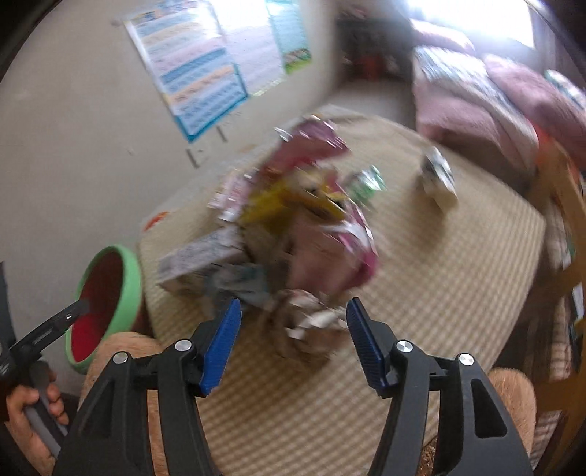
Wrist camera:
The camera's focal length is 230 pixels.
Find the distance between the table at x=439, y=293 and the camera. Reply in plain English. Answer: The distance between the lens and the table at x=439, y=293 is 7.3 inches.
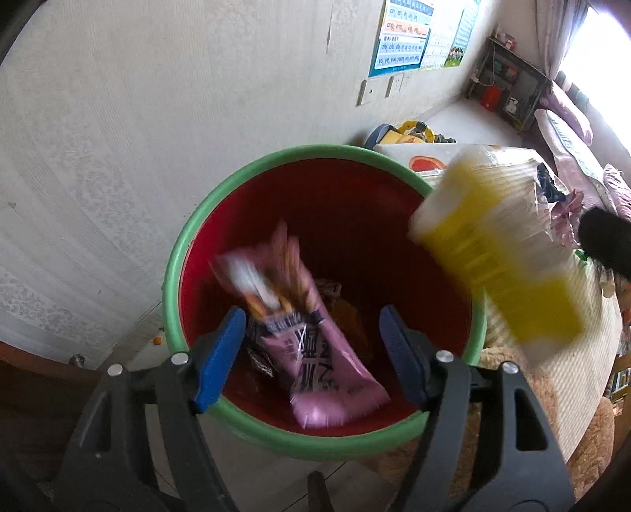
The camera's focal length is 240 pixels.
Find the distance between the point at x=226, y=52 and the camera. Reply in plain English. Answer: The distance between the lens and the point at x=226, y=52 is 9.7 inches.
